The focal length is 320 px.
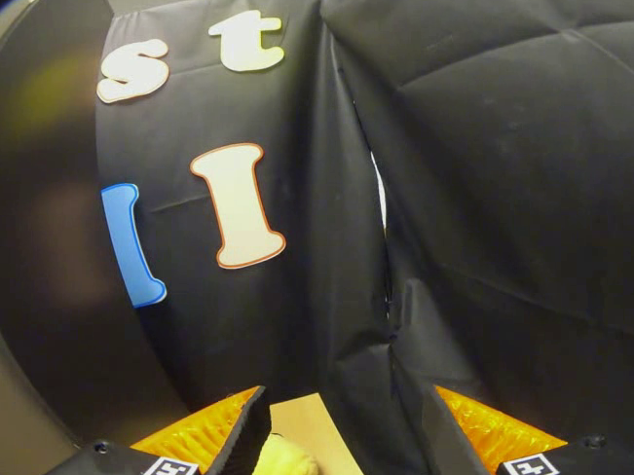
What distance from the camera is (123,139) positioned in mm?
580

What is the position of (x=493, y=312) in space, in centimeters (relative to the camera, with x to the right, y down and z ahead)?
(27.2, 12.9, 41.5)

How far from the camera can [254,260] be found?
2.245 ft

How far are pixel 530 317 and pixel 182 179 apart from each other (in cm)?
70.4

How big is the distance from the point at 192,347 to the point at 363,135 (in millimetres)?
677

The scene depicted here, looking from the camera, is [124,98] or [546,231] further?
[124,98]

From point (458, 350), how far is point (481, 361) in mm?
83

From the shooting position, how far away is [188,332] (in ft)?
2.091

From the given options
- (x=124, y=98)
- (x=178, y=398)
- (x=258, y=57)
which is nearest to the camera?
(x=178, y=398)

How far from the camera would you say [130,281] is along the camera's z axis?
0.568 metres

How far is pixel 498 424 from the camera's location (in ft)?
0.269

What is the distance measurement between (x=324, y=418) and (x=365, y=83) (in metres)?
0.834

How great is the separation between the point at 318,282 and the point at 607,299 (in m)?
0.607

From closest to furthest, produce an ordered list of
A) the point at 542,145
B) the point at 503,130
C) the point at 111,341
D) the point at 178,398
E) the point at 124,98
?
the point at 542,145, the point at 503,130, the point at 111,341, the point at 178,398, the point at 124,98

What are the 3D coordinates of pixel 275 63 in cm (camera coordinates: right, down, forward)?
(-11.8, -51.2, 69.1)

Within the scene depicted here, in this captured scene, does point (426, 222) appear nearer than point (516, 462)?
No

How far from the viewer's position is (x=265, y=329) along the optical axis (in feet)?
2.317

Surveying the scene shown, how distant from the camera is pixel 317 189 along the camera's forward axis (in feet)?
2.387

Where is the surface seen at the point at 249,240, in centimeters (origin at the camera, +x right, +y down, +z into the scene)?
(-14.8, 0.7, 67.8)

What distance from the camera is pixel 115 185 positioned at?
568mm

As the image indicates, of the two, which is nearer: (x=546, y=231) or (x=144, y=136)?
(x=546, y=231)

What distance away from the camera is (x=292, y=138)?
716 millimetres

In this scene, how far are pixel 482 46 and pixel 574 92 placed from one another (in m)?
0.152
